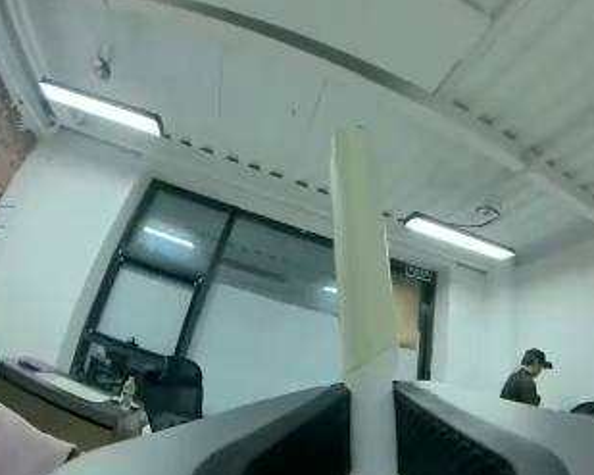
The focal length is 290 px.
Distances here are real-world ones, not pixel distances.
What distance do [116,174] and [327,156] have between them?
6.818ft

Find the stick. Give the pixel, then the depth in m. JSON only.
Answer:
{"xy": [362, 289], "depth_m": 0.112}

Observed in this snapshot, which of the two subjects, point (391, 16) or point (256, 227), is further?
point (256, 227)

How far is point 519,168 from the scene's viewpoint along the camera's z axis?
1.813 metres

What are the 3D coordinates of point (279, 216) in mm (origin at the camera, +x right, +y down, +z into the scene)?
(-197, -238, 3313)

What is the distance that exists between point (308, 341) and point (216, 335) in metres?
0.934

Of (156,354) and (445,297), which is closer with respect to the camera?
(156,354)

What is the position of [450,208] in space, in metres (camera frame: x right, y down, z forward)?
(1.643, -0.320, 2.816)

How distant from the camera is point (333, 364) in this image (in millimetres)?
2954

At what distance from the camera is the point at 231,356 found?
109.79 inches

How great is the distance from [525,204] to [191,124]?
3.430 m

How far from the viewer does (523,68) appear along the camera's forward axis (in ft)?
4.249

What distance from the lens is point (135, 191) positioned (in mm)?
2849

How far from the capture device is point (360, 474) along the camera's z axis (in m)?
0.092

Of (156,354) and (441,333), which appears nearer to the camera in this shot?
(156,354)

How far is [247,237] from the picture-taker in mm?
3279

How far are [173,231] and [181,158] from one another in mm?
755

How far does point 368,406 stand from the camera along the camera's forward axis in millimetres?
98
